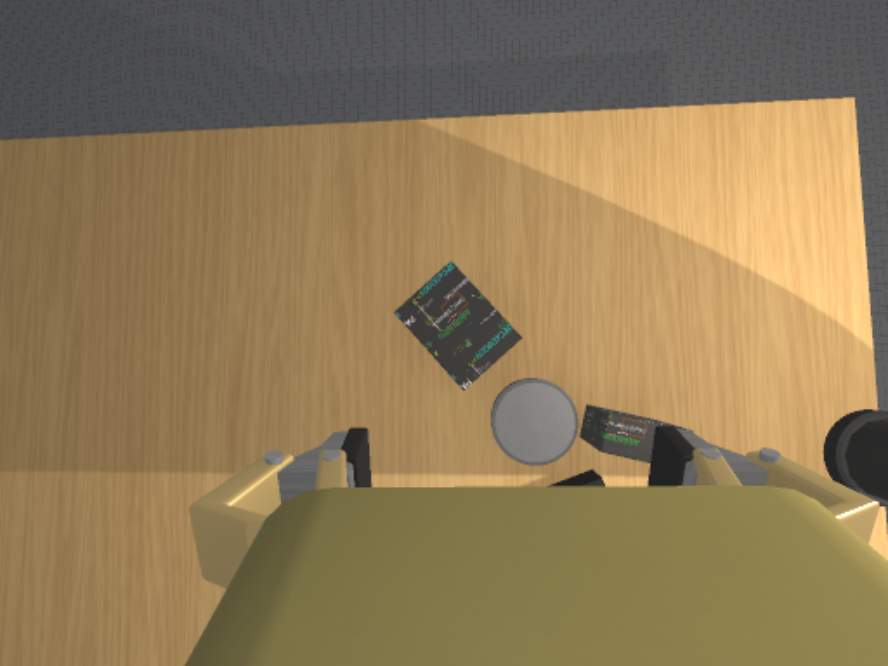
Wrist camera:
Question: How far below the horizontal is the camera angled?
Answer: Around 83°

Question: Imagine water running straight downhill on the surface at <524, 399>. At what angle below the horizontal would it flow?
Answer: Around 0°

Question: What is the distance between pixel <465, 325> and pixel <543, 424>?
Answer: Around 4.8 inches

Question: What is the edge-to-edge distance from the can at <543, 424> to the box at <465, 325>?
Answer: Around 1.0 inches

